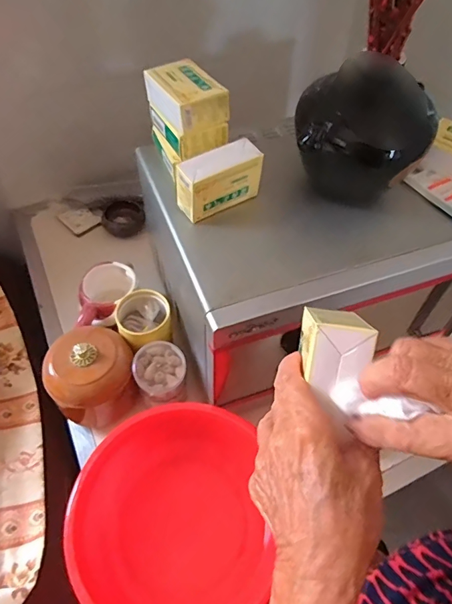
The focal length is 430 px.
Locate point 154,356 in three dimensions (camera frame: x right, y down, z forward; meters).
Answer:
(-0.106, 0.081, 0.646)

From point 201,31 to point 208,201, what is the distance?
557 millimetres

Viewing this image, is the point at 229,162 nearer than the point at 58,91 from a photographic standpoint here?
Yes

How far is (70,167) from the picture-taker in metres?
0.999

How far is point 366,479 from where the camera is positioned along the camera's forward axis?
251 millimetres

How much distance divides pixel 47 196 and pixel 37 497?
0.654 meters

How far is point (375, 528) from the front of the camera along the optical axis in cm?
23.4

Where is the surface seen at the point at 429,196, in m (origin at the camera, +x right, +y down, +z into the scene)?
(0.278, -0.144, 0.594)

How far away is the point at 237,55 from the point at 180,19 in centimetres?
13.8

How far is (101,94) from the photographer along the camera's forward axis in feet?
3.103

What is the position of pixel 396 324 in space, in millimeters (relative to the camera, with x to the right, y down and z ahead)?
(286, 38, 732)

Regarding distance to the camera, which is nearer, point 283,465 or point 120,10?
point 283,465

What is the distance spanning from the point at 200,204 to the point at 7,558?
1.780 ft

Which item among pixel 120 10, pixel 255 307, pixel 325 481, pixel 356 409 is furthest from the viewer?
pixel 120 10

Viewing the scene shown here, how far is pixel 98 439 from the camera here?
0.691m

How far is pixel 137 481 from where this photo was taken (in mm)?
619

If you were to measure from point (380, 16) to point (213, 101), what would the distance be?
0.197 meters

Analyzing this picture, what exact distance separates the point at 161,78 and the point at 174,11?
42.9cm

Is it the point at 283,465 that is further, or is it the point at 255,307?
the point at 255,307

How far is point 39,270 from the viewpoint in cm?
89.3

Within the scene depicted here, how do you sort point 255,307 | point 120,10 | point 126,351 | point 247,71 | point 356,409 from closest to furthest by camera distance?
point 356,409, point 255,307, point 126,351, point 120,10, point 247,71

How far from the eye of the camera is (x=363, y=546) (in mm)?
223

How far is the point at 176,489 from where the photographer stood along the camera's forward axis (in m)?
0.637
